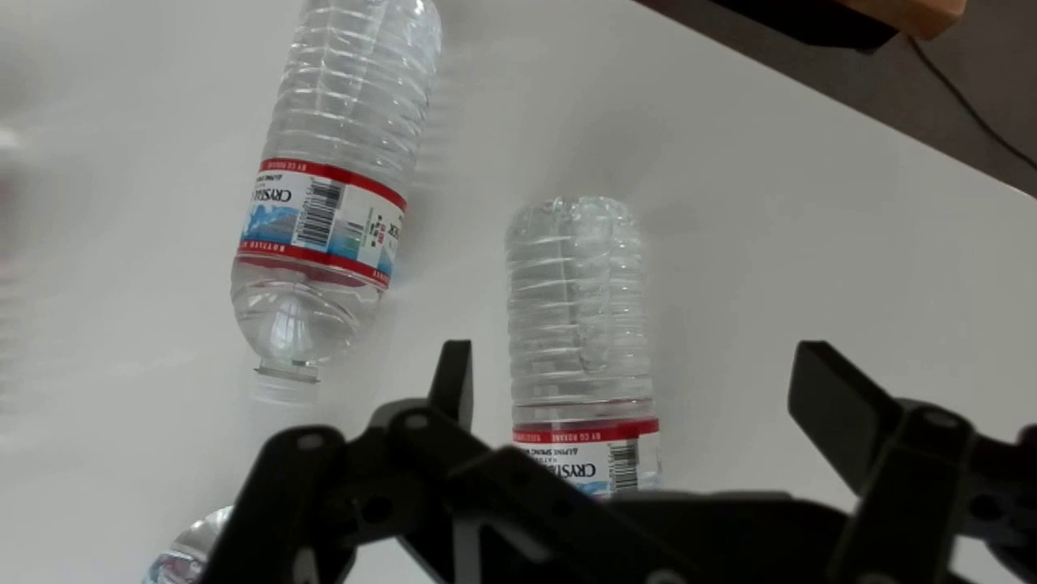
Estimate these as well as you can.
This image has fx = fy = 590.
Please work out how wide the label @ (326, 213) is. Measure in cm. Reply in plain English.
The width of the label @ (326, 213) is 4.1 cm.
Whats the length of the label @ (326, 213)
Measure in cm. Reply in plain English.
End to end, the label @ (326, 213) spans about 6.2 cm.
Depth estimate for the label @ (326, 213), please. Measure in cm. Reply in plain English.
The estimated depth of the label @ (326, 213) from the camera is 24.4 cm.
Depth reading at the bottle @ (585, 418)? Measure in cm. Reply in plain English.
The image puts the bottle @ (585, 418) at a depth of 24.2 cm.
